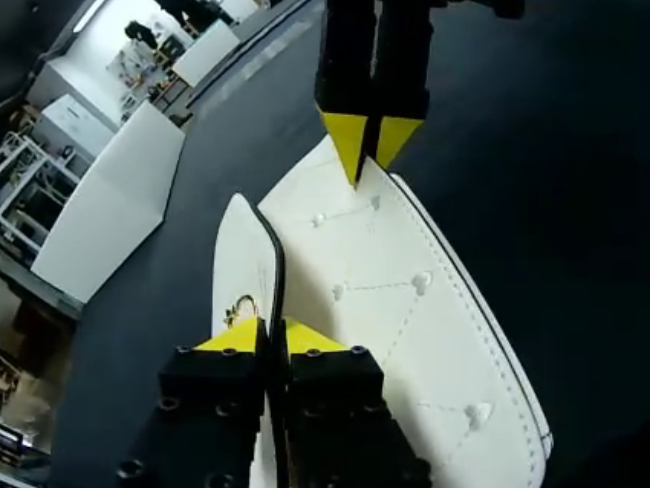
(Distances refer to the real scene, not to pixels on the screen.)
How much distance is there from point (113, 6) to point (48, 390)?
5826mm

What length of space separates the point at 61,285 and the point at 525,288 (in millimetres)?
727

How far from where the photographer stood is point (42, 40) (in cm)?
288.0

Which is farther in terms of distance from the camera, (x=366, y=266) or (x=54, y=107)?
(x=54, y=107)

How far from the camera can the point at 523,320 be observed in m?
0.13

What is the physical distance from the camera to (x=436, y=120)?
233mm

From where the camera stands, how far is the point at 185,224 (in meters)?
0.42

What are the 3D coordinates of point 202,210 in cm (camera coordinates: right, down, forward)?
(-16.3, -4.4, 41.0)

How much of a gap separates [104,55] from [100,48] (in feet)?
0.58

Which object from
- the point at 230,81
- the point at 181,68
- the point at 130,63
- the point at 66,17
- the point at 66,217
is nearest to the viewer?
the point at 66,217

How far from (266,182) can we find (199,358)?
0.913 ft

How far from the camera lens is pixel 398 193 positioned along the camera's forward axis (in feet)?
0.45

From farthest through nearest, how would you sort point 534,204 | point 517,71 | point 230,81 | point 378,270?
point 230,81 → point 517,71 → point 534,204 → point 378,270

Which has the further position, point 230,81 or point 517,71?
point 230,81

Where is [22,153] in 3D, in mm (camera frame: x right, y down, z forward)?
(-3798, -1050, 2636)

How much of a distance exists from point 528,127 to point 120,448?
1.459 feet

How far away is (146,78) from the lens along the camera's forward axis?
4.43m

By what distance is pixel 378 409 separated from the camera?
7.3 centimetres

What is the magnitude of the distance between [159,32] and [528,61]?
18.905 feet

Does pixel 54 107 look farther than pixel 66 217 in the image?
Yes

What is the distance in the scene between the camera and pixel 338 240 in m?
0.15

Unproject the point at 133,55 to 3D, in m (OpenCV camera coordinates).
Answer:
(-3.165, -3.181, 4.104)

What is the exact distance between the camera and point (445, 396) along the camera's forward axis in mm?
87
